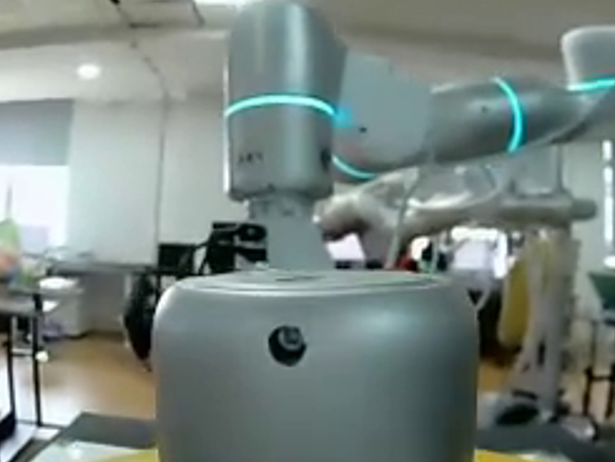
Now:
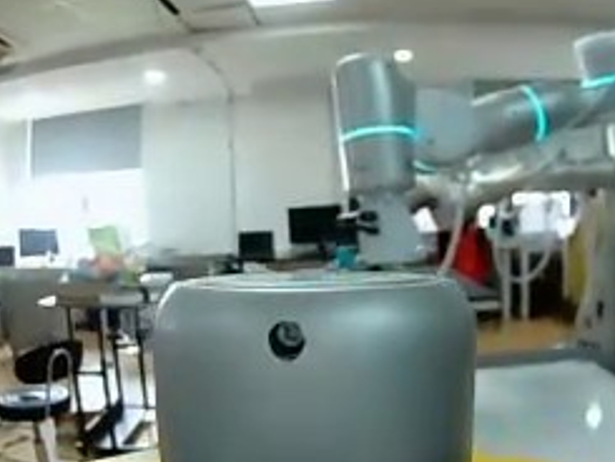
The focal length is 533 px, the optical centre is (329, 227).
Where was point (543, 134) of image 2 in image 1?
[517, 143]
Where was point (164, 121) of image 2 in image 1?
[95, 119]
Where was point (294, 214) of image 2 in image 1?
[218, 229]
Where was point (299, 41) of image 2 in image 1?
hidden
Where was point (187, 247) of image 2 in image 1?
[105, 253]
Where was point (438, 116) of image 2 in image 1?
[375, 98]
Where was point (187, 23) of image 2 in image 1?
[126, 15]
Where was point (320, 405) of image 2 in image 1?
moved
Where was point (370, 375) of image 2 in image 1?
moved
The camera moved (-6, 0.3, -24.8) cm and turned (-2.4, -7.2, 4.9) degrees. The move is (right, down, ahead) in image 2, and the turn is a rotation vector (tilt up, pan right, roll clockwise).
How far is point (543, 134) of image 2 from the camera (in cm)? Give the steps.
In image 1: (517, 143)
Lens distortion: too large to triangulate
Depth by eye ≈ 84.8 cm
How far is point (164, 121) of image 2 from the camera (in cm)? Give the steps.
In image 1: (95, 119)
Lens distortion: too large to triangulate
Depth by eye ≈ 503.9 cm
